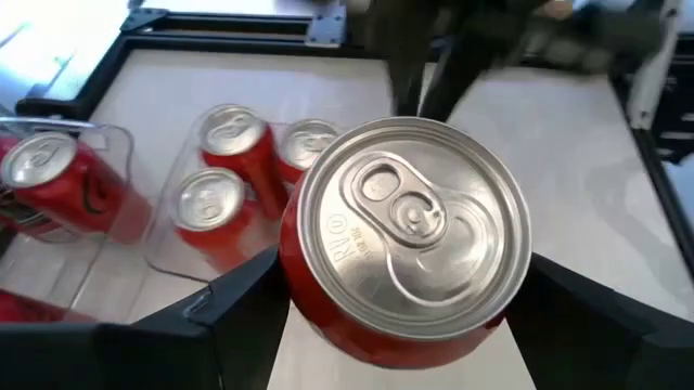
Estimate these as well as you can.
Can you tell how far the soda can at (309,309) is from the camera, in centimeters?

Close to 8.2 centimeters.

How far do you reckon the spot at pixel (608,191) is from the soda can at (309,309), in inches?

Around 17.8 inches.

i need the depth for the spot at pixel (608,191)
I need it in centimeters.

Depth: 40.8 centimeters.

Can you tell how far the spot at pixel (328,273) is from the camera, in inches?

That's 3.0 inches.

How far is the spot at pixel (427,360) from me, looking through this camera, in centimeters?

8.1 centimeters from the camera.

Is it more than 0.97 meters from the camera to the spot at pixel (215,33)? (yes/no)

no

